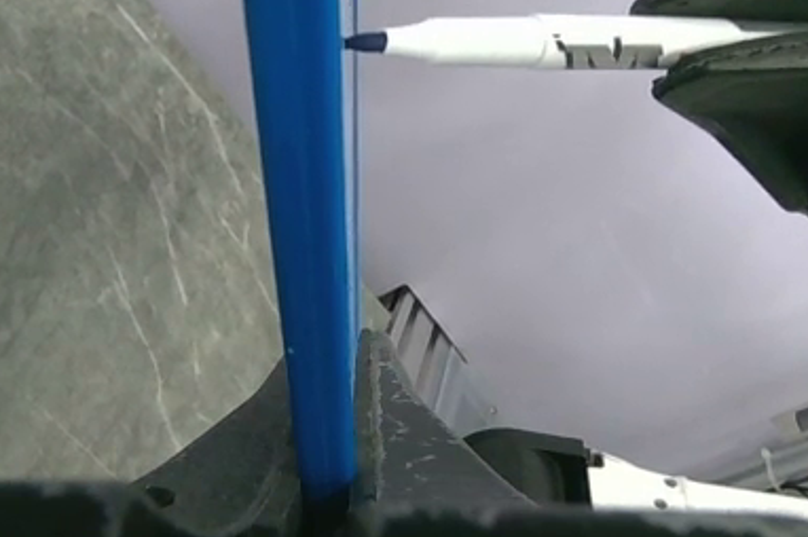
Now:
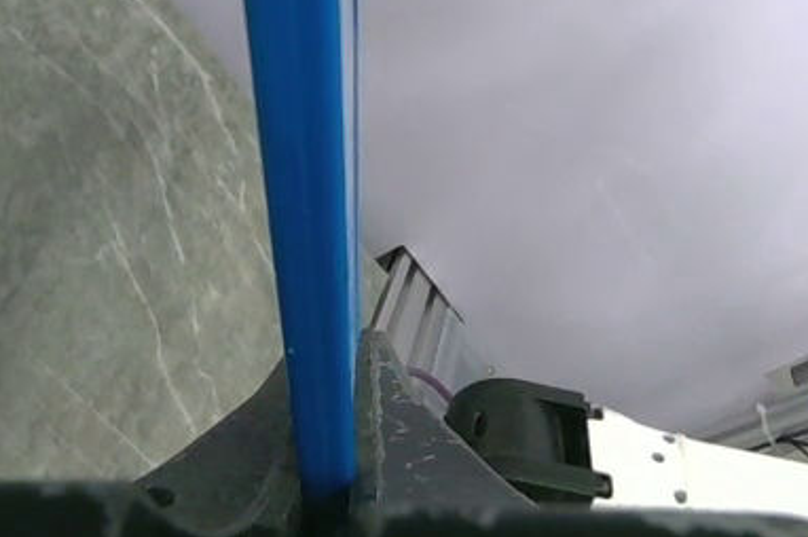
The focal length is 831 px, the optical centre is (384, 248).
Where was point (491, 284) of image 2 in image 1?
[495, 324]
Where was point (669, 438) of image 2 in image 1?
[671, 482]
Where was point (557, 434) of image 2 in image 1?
[557, 483]
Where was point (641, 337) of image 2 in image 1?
[645, 379]
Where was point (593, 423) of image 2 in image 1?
[593, 471]
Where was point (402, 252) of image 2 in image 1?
[405, 291]
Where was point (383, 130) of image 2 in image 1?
[388, 170]
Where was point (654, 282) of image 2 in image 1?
[658, 324]
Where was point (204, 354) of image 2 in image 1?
[204, 397]
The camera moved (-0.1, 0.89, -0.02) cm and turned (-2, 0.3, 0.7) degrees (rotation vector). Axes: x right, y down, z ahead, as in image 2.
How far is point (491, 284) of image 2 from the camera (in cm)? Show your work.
Same point in image 1: (495, 324)
Lens distortion: small
With the camera's turn undone = (495, 324) rotated by (2, -0.3, -0.7) degrees = (491, 293)
Parallax in y = 293 - 284 = 9 px, too small to triangulate
Depth ~ 72.5 cm
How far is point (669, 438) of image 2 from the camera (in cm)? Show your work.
Same point in image 1: (671, 482)
Lens distortion: small
With the camera's turn undone = (671, 482) rotated by (2, -0.3, -0.7) degrees = (666, 447)
Parallax in y = 447 - 438 = 9 px, too small to triangulate
Depth ~ 42.5 cm
